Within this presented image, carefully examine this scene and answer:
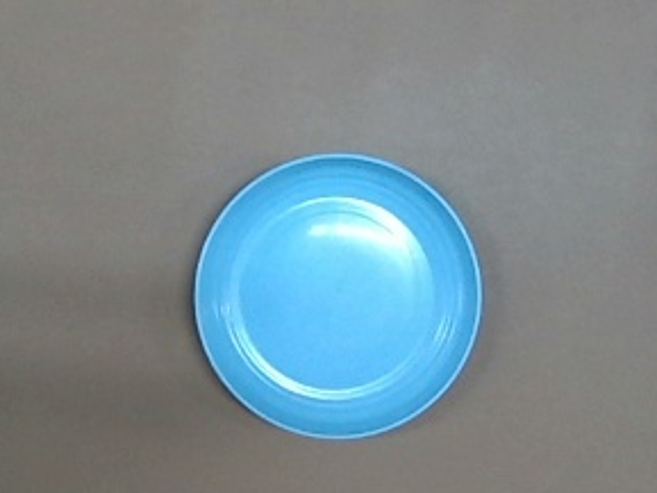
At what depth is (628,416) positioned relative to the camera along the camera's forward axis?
642 millimetres

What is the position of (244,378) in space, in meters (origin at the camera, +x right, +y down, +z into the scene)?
(-0.059, 0.091, 0.616)

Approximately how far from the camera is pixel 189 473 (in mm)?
633

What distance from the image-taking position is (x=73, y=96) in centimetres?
62.0

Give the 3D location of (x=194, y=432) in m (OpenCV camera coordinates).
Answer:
(-0.096, 0.133, 0.632)

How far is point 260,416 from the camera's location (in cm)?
63.2

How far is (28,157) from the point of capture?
0.621 m

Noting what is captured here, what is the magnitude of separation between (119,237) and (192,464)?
170 mm

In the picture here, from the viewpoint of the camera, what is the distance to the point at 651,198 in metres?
0.638

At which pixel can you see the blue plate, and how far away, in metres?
(337, 296), 0.626 metres

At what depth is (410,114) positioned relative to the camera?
629 millimetres

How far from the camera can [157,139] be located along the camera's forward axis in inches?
24.55

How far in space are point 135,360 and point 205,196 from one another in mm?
127

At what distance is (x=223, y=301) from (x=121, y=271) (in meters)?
0.077

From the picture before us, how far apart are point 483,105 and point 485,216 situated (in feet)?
0.263
